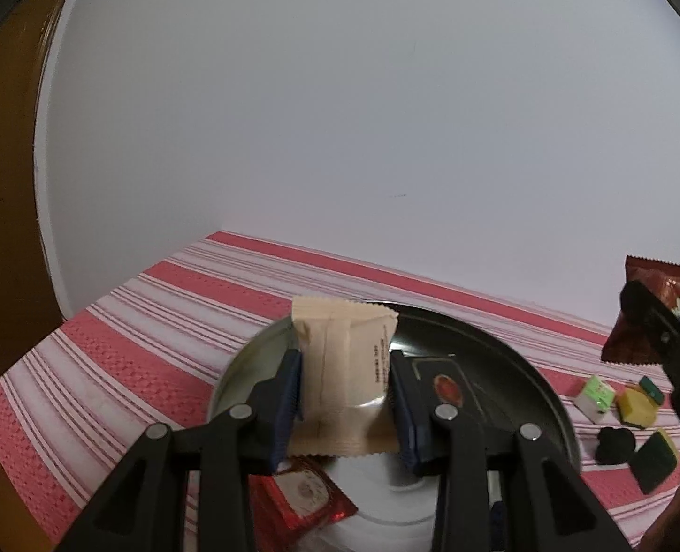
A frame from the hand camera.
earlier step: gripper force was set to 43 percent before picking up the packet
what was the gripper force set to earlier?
43 percent

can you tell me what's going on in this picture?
a black gripper is holding a beige packet over a round metal dish with other packets in it, on a red and white striped cloth, with some small blocks and another gripper holding a dark red packet off to the right.

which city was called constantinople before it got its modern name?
istanbul was formerly called constantinople.

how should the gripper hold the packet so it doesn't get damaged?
gently, without squeezing hard

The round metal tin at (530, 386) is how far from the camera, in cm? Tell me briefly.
Close to 20.9 centimetres.

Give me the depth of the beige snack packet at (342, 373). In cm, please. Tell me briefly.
Estimated at 10.4 centimetres.

